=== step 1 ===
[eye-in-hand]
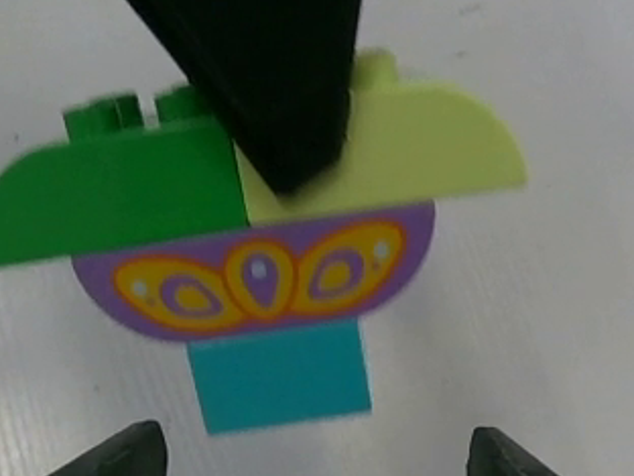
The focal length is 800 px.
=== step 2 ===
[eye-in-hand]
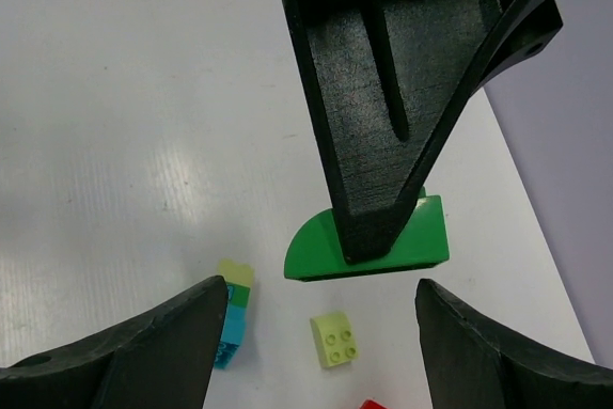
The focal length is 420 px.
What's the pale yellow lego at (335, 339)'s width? 3.5 cm
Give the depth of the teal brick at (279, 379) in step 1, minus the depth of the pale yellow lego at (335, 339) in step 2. -23.6 cm
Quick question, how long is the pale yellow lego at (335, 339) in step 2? 4.9 cm
